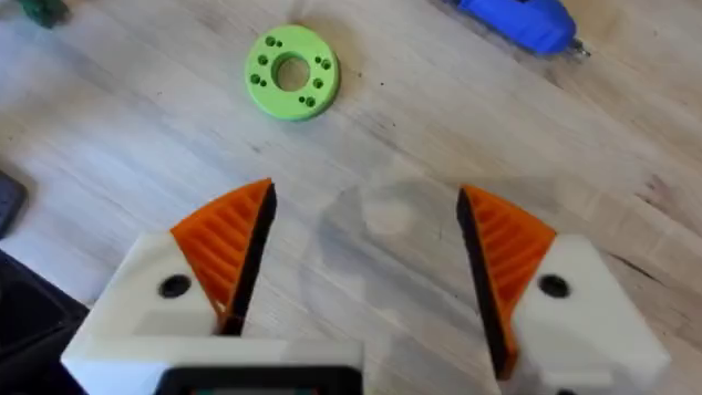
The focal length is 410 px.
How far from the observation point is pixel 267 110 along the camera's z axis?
0.389 meters

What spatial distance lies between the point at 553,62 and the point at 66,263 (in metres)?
0.533

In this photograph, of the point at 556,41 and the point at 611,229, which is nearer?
the point at 556,41

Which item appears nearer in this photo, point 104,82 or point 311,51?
point 311,51

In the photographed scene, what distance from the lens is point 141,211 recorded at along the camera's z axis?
1.380 ft

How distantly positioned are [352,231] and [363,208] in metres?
0.026

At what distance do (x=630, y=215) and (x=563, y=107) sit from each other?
123 mm

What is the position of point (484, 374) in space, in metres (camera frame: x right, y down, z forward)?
(0.133, 0.177, 0.405)

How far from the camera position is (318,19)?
0.399 meters

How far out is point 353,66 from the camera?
15.70 inches

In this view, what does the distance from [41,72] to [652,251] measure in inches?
25.09

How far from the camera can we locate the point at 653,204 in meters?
0.386

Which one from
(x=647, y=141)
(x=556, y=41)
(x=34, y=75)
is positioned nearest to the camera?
(x=556, y=41)

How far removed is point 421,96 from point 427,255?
0.157 m

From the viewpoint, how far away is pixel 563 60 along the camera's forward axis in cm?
38.6

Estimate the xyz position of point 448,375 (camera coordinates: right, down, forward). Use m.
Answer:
(0.098, 0.179, 0.407)

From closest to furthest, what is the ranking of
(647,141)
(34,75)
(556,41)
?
1. (556,41)
2. (647,141)
3. (34,75)

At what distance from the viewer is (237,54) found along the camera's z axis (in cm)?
40.6

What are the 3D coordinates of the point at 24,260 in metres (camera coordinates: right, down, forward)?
(-0.344, 0.066, 0.432)

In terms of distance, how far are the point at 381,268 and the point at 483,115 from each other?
0.181m

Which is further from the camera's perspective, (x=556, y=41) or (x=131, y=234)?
(x=131, y=234)

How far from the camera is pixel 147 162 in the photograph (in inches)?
16.42

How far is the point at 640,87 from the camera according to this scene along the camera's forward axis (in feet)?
1.254
